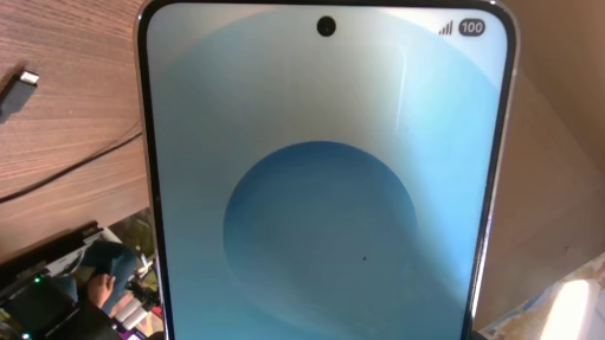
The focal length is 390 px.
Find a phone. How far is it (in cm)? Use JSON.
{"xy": [323, 104], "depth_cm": 7.2}
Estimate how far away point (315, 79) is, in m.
0.07
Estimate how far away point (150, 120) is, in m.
0.07
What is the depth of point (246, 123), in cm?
7.4
